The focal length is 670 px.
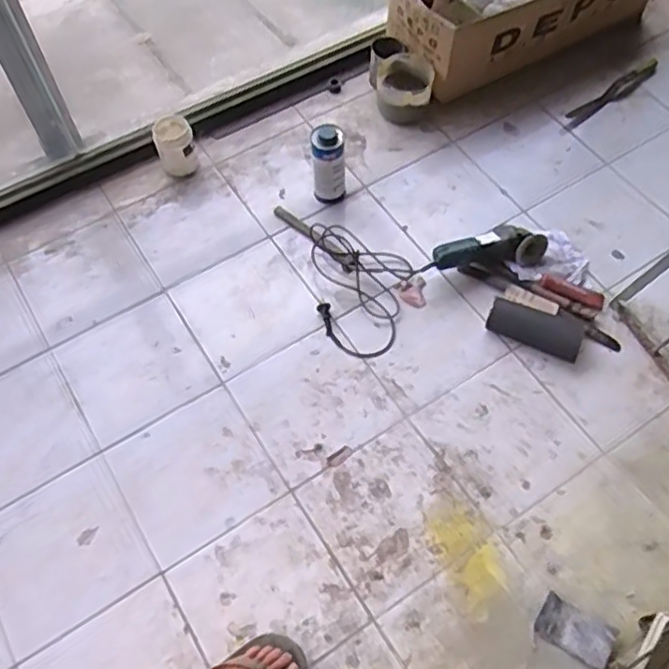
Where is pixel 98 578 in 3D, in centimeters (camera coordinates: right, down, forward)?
(-49.0, 50.7, 139.1)

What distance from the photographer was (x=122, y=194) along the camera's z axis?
1.956 metres

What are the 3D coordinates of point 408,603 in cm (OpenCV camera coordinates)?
(14.8, 53.5, 132.8)

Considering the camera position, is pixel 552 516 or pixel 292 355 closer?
pixel 552 516

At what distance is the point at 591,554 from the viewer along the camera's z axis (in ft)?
4.484

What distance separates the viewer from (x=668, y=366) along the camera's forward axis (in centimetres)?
159.1

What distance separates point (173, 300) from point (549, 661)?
3.934 feet

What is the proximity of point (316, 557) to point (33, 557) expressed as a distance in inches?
23.86

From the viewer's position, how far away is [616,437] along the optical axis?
1.499 metres

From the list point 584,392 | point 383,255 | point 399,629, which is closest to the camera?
point 399,629

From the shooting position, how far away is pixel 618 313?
5.445ft

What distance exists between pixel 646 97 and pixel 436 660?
1.756 metres

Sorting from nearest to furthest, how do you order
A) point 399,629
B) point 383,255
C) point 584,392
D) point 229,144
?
point 399,629 < point 584,392 < point 383,255 < point 229,144

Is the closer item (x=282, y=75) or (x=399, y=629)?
(x=399, y=629)

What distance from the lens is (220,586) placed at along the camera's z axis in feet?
4.474

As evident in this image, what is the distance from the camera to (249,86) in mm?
2042

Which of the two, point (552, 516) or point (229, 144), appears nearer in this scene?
point (552, 516)

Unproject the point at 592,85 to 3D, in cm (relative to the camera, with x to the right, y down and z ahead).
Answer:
(80.4, -77.5, 208.5)

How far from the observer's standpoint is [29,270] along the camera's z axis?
1865 mm

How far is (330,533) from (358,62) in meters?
1.457

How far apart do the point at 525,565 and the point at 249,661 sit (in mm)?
582

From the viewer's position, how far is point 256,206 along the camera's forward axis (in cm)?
191.0

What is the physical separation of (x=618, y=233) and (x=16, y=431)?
161.2 cm
